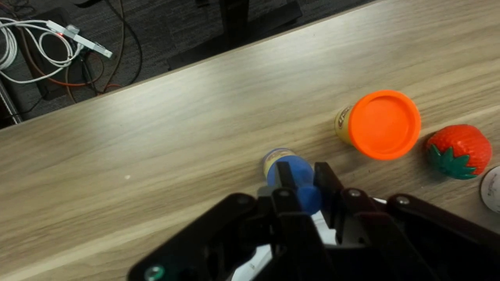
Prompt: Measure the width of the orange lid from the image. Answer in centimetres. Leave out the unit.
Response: 5.2

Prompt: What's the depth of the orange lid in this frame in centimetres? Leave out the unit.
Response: 20.9

